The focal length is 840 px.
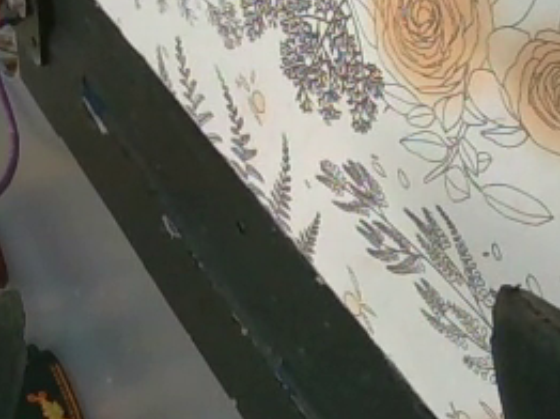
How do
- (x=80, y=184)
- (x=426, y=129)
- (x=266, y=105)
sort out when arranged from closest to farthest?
(x=426, y=129)
(x=266, y=105)
(x=80, y=184)

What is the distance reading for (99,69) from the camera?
1.321ft

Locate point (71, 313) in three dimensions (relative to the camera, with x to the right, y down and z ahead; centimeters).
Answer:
(-15.2, 7.5, 61.1)

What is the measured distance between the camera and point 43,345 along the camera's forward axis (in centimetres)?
73.5

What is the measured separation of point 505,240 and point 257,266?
136mm

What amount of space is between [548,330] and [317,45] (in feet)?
0.460

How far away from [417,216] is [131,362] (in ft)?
1.078

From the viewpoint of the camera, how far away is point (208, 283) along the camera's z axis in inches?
14.38

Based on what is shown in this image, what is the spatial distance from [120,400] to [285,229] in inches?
12.55

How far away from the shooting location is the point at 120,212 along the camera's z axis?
0.439 m

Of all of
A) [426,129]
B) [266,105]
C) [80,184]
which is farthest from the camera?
[80,184]

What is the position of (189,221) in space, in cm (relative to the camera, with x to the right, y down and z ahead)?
(-3.9, 0.5, 36.3)

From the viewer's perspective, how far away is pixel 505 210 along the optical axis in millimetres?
198

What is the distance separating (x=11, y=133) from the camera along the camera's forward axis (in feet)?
1.845

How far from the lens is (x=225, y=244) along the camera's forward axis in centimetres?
34.0

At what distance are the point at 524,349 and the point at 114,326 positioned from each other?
1.380 feet

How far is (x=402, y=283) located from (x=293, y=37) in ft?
0.260

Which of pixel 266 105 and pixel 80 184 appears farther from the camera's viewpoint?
pixel 80 184

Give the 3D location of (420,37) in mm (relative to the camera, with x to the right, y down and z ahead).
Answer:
(34, -42, 204)

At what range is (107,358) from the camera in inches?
21.99

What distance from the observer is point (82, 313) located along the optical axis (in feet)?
1.922
